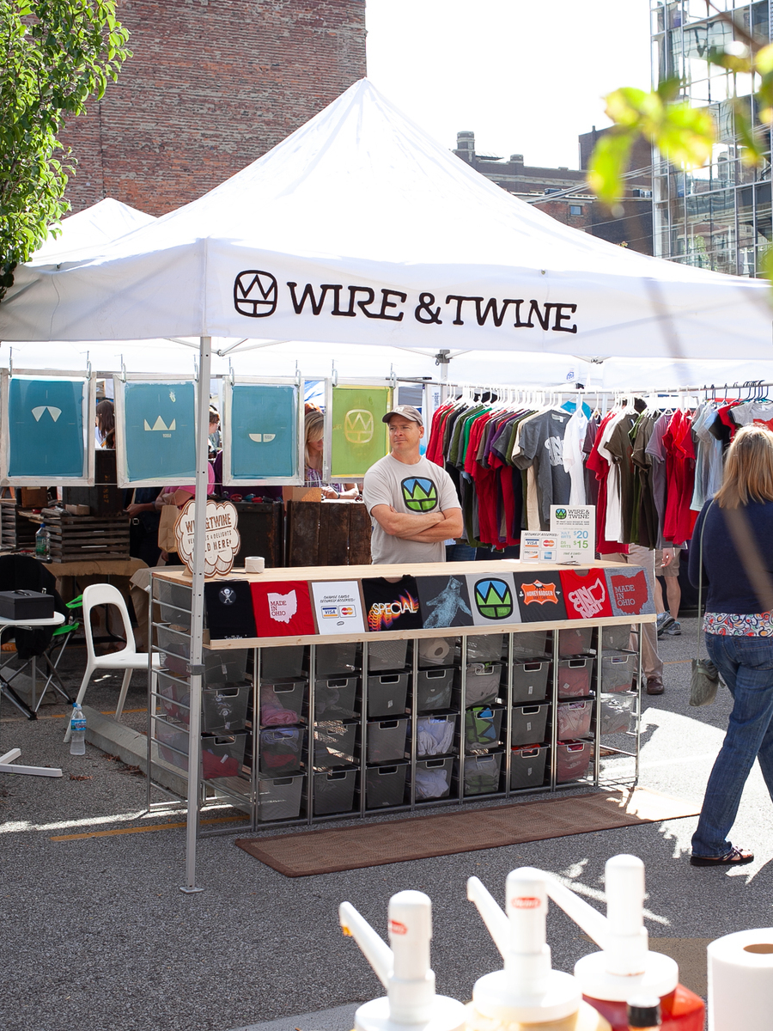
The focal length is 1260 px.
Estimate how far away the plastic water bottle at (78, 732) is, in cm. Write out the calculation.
Edge pixels: (77, 703), (77, 755)
Actual size ≈ 31.8 cm
Apparent size = 755 - 703 = 52 px
Distance = focal length * actual size / apparent size = 1260 * 31.8 / 52 = 770.5 cm
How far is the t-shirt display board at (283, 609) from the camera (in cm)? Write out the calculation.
Edge pixels: (253, 609), (313, 609)
Actual size ≈ 28.8 cm
Apparent size = 313 - 253 = 60 px
Distance = focal length * actual size / apparent size = 1260 * 28.8 / 60 = 604.8 cm
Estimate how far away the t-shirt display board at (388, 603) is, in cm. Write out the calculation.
Edge pixels: (364, 604), (421, 604)
Actual size ≈ 28.8 cm
Apparent size = 421 - 364 = 57 px
Distance = focal length * actual size / apparent size = 1260 * 28.8 / 57 = 636.6 cm
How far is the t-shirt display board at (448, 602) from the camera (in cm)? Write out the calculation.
Edge pixels: (420, 602), (469, 602)
Actual size ≈ 25.4 cm
Apparent size = 469 - 420 = 49 px
Distance = focal length * actual size / apparent size = 1260 * 25.4 / 49 = 653.1 cm
